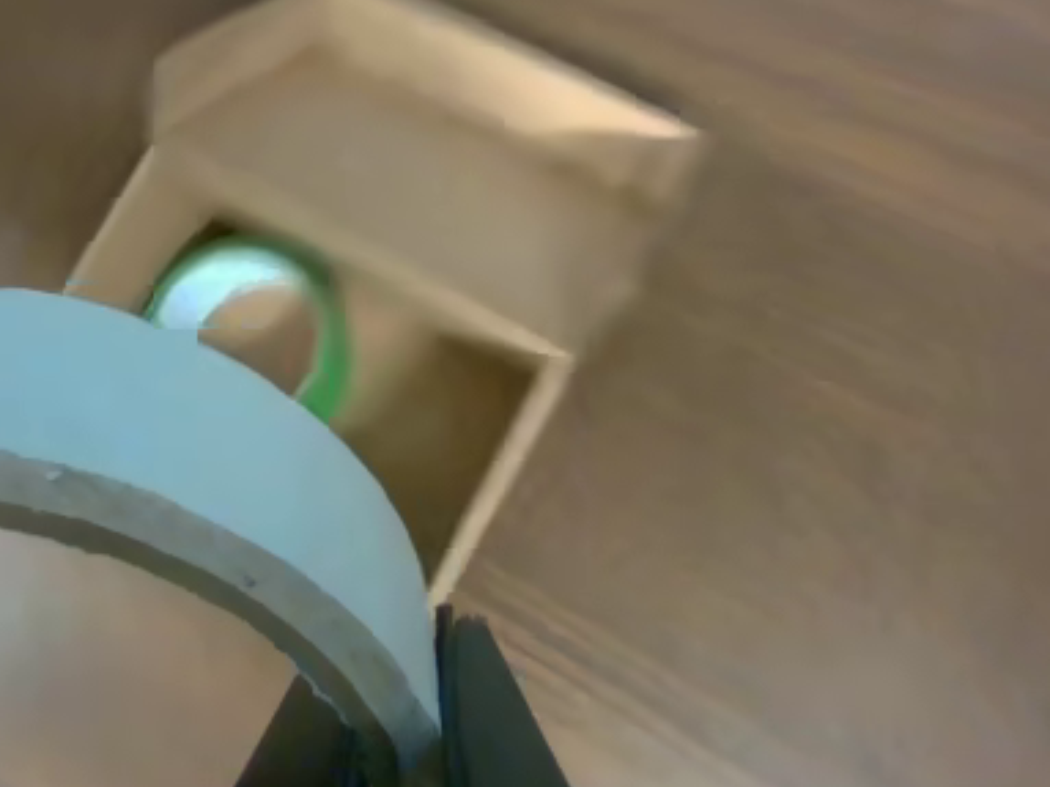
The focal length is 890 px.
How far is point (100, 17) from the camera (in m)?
0.494
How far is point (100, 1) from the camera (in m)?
0.496
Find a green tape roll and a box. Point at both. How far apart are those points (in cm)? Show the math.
Green tape roll: at (231, 267), depth ≈ 43.0 cm
Box: at (371, 132), depth ≈ 40.8 cm
Difference in the image plane ≈ 9.1 cm
Depth difference = 43.0 - 40.8 = 2.2 cm
Total distance = √(difference in the image plane² + depth difference²) = √(9.1² + 2.2²) = 9.4 cm
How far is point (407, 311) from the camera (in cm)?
44.0
